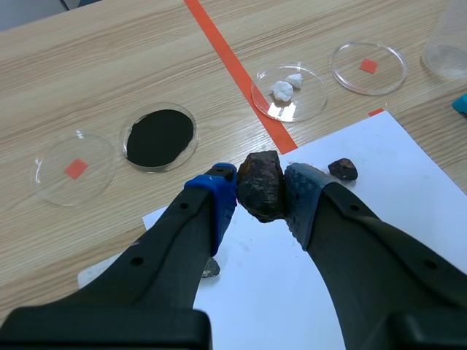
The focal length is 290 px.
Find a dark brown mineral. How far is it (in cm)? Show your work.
Position in the image: (262, 186)
Edge pixels: (257, 152), (264, 222)
Size in the image = sqrt((264 - 257)**2 + (222 - 152)**2) = 70 px
True size ~ 3.4 cm
Depth = focal length * true size / size in the image = 290 * 3.4 / 70 = 14.1 cm
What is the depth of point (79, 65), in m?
0.391
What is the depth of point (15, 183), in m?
0.311
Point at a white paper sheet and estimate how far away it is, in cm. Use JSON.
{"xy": [400, 191], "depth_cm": 28.6}
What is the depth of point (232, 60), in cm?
38.1
